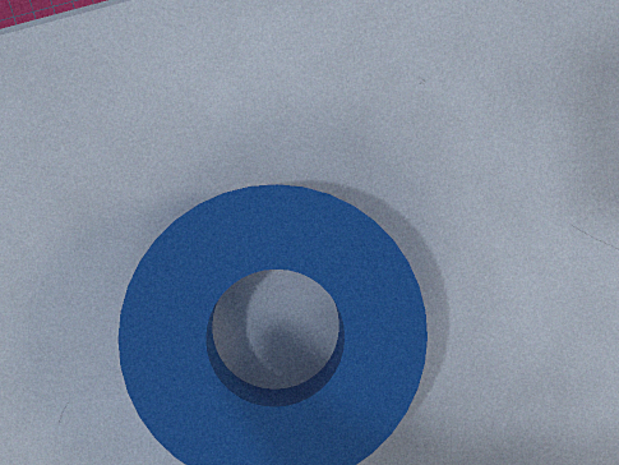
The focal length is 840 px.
Query: Could you estimate how far the surface at (361, 74) is from the camera (mm)?
Result: 214 mm
Query: Next, the distance between the surface at (596, 411) and the surface at (361, 74). In mm, please.
Result: 108 mm
Query: If I'm looking through this camera, how far away is the surface at (596, 411) (mm)?
Result: 219 mm
Query: Give me the range from the camera to the surface at (590, 308). In mm, please.
Result: 218 mm
Query: How far is the surface at (133, 101) from me, looking through this camera (mm)?
Result: 212 mm
Query: So how far away from us is the surface at (300, 162) in this picture (mm)?
Result: 214 mm
